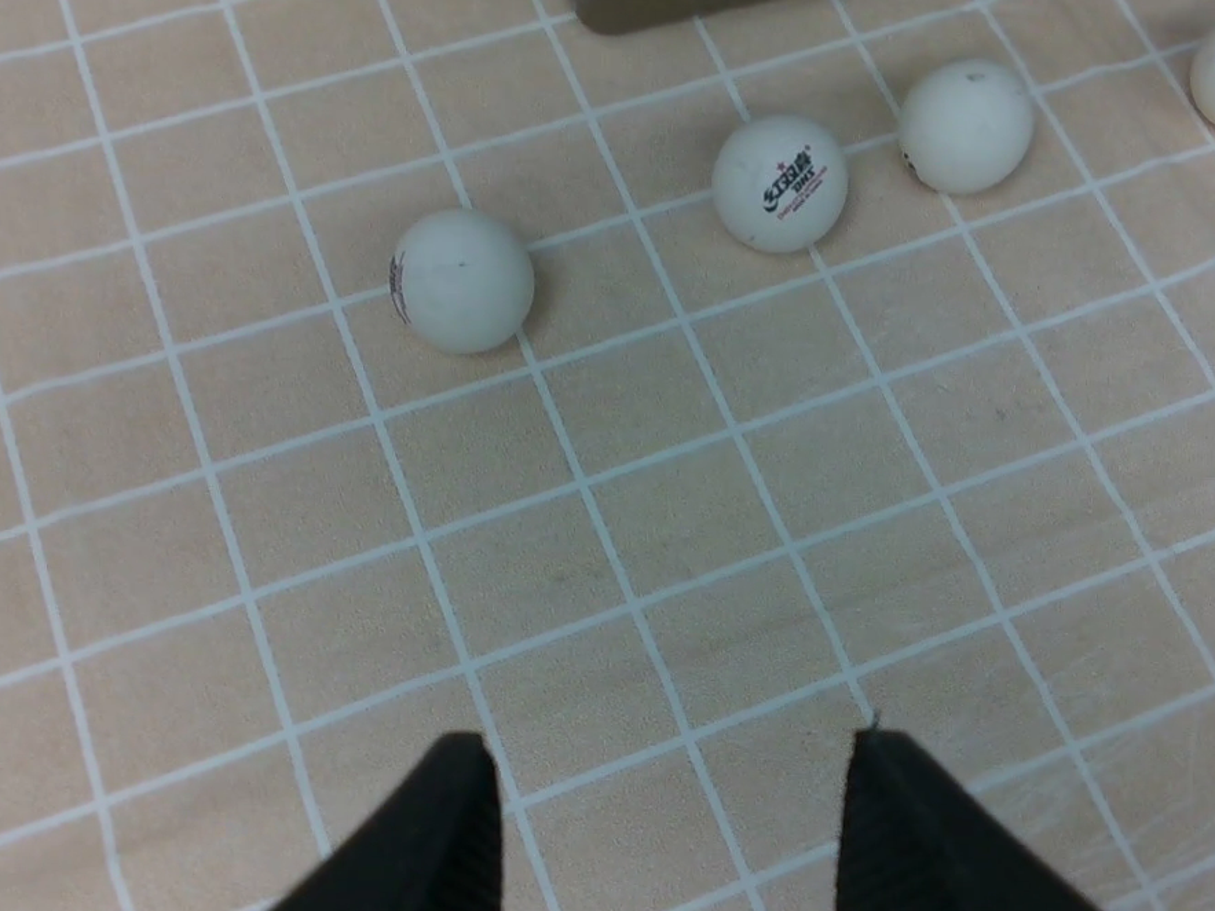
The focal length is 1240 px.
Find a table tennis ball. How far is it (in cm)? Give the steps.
Pixel: (457, 270)
Edges: (396, 249), (526, 313)
Span in pixels = sqrt((526 - 396)^2 + (313 - 249)^2) = 145 px
Real span: about 3.9 cm
Depth = focal length * real span / span in pixels = 1240 * 3.9 / 145 = 33.4 cm
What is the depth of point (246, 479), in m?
0.347
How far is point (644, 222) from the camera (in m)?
0.386
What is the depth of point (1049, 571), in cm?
35.4
